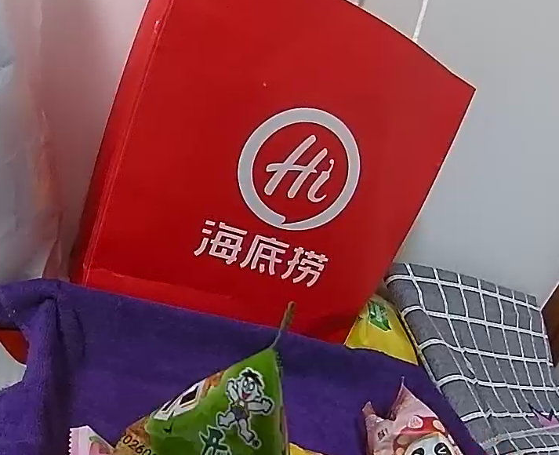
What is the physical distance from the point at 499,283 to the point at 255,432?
24.53 inches

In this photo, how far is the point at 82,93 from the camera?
0.341 m

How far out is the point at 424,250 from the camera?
540mm

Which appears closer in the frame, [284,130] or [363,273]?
[284,130]

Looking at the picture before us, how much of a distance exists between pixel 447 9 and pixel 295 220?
0.937 ft

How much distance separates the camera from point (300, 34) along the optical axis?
27.7 centimetres

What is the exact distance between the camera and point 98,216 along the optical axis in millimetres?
286

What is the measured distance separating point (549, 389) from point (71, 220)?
0.624 metres

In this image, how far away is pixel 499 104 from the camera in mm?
494

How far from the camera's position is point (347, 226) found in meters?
0.345

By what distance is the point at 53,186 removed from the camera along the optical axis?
29.6cm

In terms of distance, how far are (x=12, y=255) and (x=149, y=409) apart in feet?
0.412

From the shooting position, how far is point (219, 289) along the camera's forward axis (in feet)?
1.095

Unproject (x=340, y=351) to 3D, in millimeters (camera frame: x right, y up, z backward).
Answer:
(51, -97, -380)

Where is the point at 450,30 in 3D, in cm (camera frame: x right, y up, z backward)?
(17.6, 20.2, -43.4)

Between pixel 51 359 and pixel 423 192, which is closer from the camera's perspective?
pixel 51 359

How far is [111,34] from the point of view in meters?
0.331

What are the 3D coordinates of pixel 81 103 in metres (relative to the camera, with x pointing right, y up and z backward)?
(-0.144, 0.102, -0.344)

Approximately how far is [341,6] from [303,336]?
0.239 metres

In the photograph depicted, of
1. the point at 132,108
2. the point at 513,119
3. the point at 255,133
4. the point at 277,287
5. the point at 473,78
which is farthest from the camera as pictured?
the point at 513,119

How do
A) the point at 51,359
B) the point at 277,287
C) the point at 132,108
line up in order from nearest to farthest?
the point at 51,359, the point at 132,108, the point at 277,287

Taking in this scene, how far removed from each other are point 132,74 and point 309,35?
114mm

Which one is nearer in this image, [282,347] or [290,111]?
[290,111]
